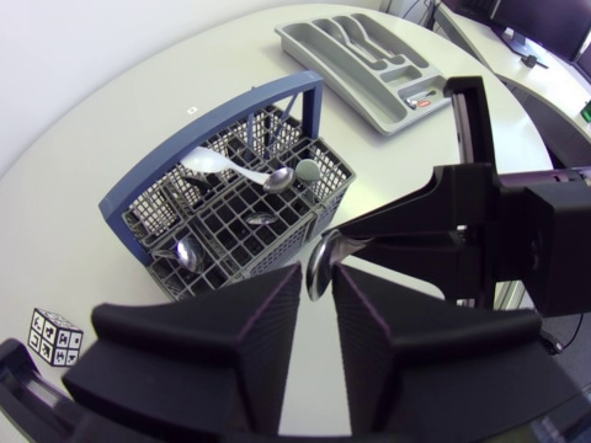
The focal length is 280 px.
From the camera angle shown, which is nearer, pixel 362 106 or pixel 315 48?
pixel 362 106

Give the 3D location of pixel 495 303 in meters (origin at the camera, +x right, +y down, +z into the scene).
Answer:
(0.314, 0.139, 0.349)

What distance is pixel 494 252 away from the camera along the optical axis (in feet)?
0.373

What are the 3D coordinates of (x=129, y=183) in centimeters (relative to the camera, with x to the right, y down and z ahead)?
(-10.9, -2.2, 15.8)

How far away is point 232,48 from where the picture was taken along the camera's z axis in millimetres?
547

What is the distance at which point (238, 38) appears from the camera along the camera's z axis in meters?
0.568

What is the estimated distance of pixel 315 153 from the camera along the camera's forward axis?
0.287 meters

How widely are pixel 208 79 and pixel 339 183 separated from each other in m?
0.397

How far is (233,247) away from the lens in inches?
9.51

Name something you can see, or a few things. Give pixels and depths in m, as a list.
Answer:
- white plastic spoon [224,166]: 0.200 m
- basket [243,222]: 0.252 m

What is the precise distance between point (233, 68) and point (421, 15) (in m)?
1.232

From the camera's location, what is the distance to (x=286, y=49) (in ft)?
1.766

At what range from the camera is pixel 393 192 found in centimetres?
42.0

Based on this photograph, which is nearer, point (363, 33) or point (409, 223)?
point (409, 223)

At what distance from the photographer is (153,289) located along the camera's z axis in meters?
0.333

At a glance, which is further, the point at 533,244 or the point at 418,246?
the point at 418,246

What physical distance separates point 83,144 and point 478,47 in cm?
124.6

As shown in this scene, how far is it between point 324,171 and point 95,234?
0.356m
